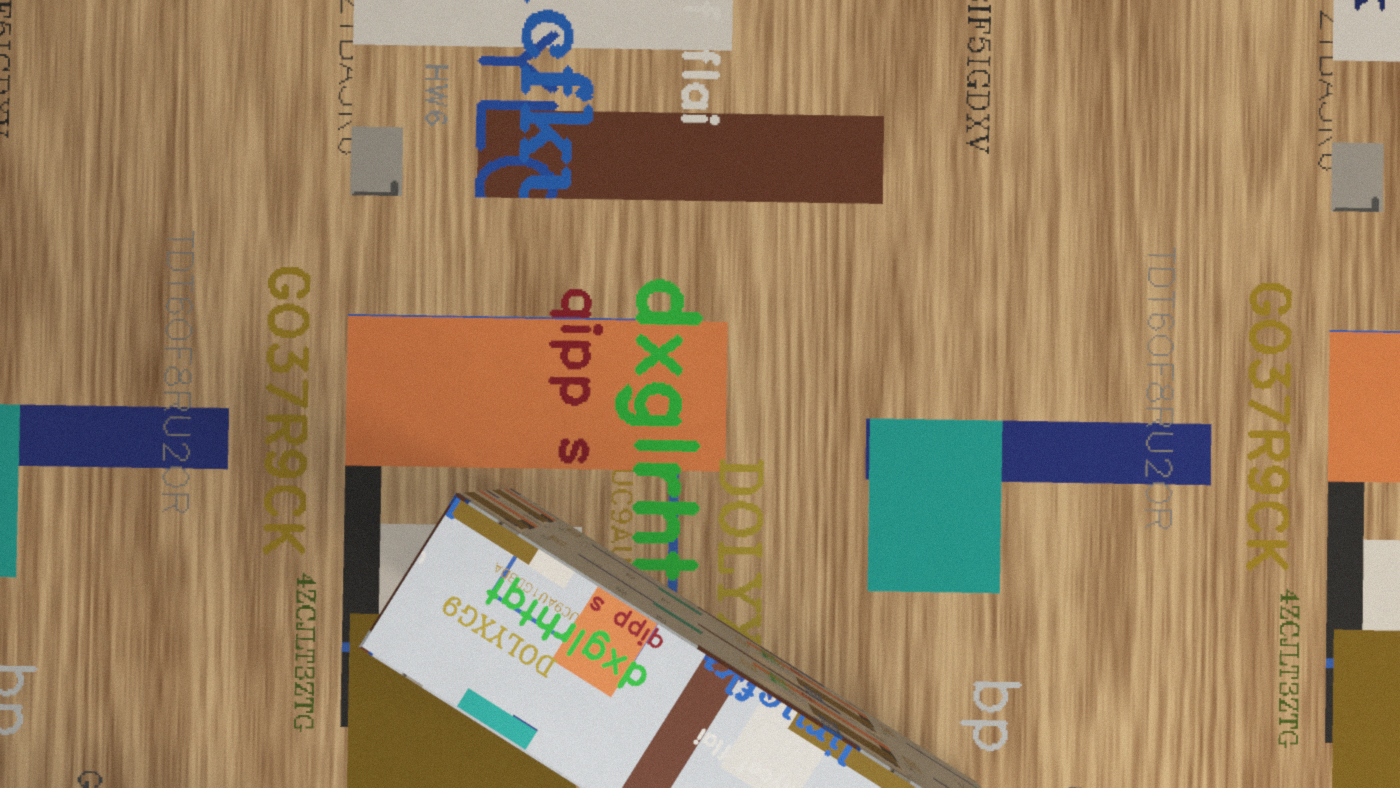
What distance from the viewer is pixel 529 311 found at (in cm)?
117.5

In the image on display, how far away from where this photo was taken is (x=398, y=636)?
2.955 feet

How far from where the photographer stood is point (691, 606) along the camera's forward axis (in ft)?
3.717

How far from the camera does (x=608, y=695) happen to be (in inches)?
35.45

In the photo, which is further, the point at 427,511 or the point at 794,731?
the point at 427,511

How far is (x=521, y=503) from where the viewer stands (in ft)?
3.606

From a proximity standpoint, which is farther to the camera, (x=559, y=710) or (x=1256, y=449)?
(x=1256, y=449)

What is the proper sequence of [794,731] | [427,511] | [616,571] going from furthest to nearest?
[427,511] > [616,571] > [794,731]

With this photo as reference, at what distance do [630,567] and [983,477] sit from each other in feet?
0.444

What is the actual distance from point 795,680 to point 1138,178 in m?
0.240

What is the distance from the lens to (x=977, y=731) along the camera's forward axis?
1172 mm

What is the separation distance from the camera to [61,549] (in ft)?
3.849

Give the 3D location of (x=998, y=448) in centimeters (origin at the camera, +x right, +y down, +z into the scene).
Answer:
(10.8, 2.0, 117.4)

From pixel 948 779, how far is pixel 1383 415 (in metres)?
0.238

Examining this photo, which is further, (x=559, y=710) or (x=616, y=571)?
(x=616, y=571)

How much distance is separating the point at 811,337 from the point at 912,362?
1.48 inches

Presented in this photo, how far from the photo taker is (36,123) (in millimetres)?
1177

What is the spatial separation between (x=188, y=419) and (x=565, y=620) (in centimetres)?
31.5

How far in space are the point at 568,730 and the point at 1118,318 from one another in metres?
0.354

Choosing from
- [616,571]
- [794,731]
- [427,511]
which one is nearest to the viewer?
[794,731]

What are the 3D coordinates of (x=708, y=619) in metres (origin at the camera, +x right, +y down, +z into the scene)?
(0.003, 0.077, 1.115)

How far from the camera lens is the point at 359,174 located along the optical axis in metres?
1.176

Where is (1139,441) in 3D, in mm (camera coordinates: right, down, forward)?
(159, 17, 1174)
